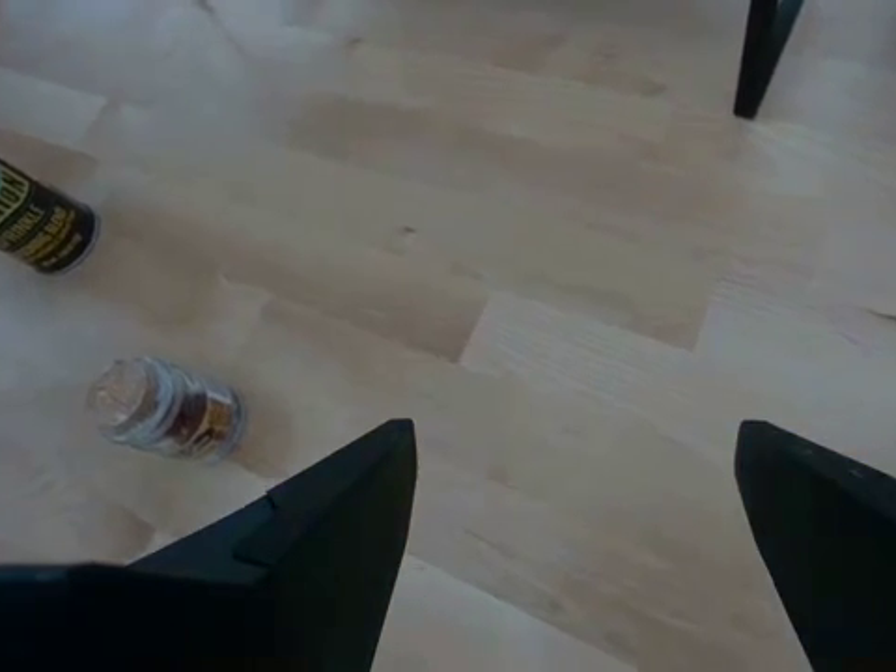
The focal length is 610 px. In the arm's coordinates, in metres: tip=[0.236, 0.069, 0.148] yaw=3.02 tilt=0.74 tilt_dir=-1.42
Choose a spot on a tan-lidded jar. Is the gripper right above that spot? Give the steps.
Tan-lidded jar: at (163, 409)
Going straight down, the gripper lands at: (634, 505)
Error right in the picture ≈ -0.194 m
Error up in the picture ≈ 0.039 m
Picture right, in the arm's axes = (cos(yaw), sin(yaw)) = (cos(3.02), sin(3.02)) = (-0.993, 0.121)
Picture up, in the arm's axes = (-sin(yaw), cos(yaw)) = (-0.121, -0.993)
Move = error right × picture right + error up × picture up = -0.194 × (-0.993, 0.121) + 0.039 × (-0.121, -0.993) = (0.188, -0.062) m
New position = tip + move = (0.236, 0.069) + (0.188, -0.062) = (0.424, 0.007) m
Length of the move = √(0.188² + (-0.062)²) = 0.198 m
Lined up (within 0.02 m)? 0.198 ≥ 0.02, so no
